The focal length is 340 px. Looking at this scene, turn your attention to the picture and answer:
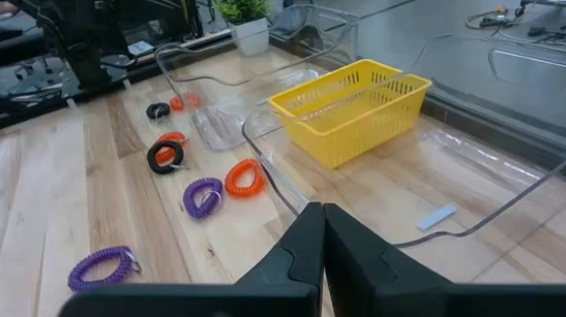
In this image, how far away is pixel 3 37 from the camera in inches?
40.54

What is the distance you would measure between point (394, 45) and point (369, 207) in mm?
2948

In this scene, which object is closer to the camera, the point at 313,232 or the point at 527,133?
the point at 313,232

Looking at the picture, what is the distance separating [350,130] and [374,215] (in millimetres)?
88

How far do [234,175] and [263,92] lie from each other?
216 millimetres

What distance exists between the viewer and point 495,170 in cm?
31.8

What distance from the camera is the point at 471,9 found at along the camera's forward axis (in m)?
3.254

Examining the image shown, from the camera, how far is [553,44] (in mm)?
2391

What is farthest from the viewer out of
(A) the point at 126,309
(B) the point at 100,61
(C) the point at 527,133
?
(B) the point at 100,61

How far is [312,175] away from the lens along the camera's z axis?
361 mm

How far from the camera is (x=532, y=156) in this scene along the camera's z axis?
0.318 meters

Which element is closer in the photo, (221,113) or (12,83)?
(221,113)

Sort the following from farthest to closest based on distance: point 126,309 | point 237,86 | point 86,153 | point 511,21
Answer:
1. point 511,21
2. point 237,86
3. point 86,153
4. point 126,309

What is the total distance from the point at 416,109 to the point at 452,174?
88 millimetres

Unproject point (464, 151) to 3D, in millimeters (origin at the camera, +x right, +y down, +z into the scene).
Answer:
(191, -8, 348)

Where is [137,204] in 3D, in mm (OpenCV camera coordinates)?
(-162, 51, 377)

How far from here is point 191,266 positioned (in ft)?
0.964

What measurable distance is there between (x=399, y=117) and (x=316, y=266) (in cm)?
33.0

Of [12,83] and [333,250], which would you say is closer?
[333,250]

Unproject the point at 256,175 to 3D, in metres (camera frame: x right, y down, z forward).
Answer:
(-0.029, 0.019, 0.370)

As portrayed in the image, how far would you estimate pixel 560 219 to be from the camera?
0.863 ft

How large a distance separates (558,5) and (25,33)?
3.649m

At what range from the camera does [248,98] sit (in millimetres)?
541
